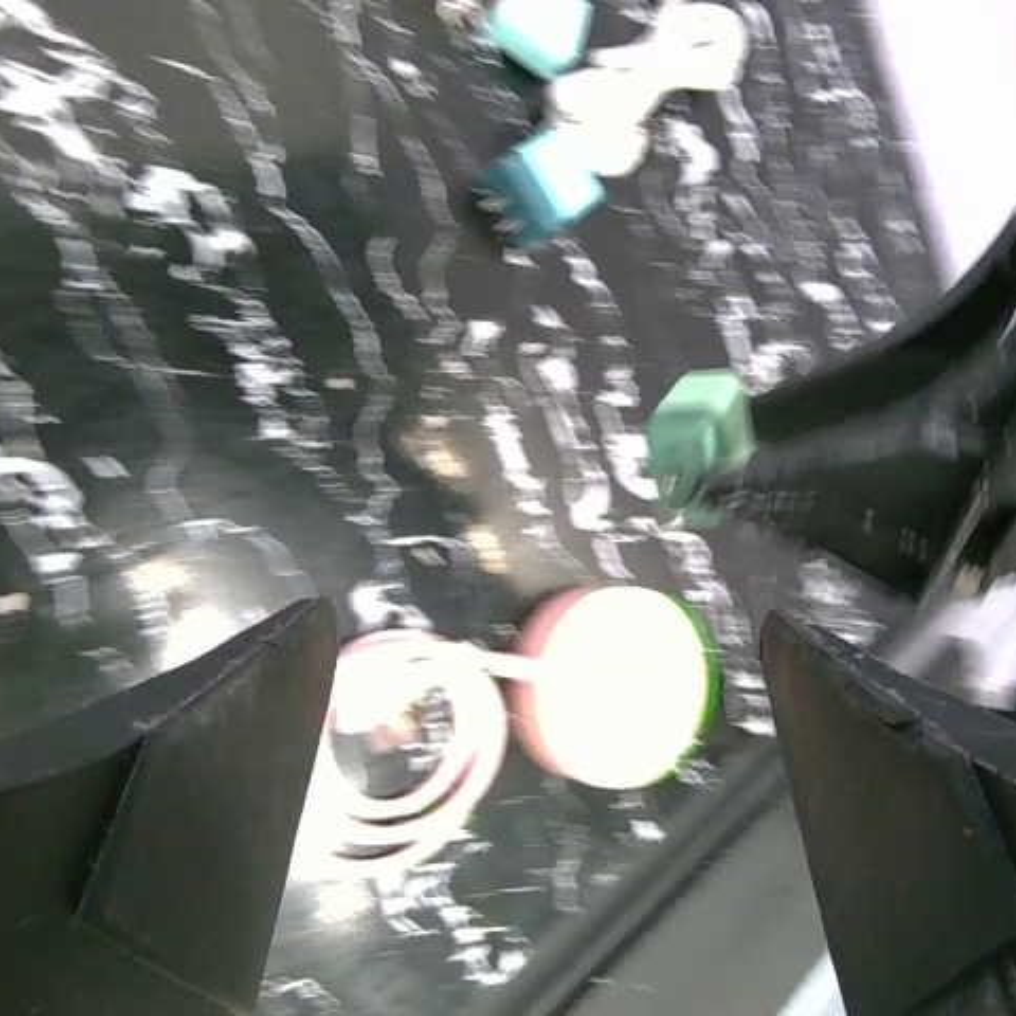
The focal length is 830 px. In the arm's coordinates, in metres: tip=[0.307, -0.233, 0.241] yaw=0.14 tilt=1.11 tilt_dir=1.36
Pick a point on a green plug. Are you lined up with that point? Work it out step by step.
Green plug: at (699, 432)
Where the gripper would land if it went straight down: (240, 621)
Gap right in the image: about 0.109 m
Gap up in the image: about 0.064 m
Image right, in the arm's axes = (cos(yaw), sin(yaw)) = (cos(0.14), sin(0.14)) = (0.990, 0.140)
Image up, in the arm's axes = (-sin(yaw), cos(yaw)) = (-0.140, 0.990)
Move = gap right * image right + gap up * image up = 0.109 * (0.990, 0.140) + 0.064 * (-0.140, 0.990) = (0.099, 0.079) m
New position = tip + move = (0.307, -0.233) + (0.099, 0.079) = (0.406, -0.154) m
Distance to move = sqrt(0.099^2 + 0.079^2) = 0.127 m
Lined up (within 0.02 m)? 0.127 >= 0.02, so no
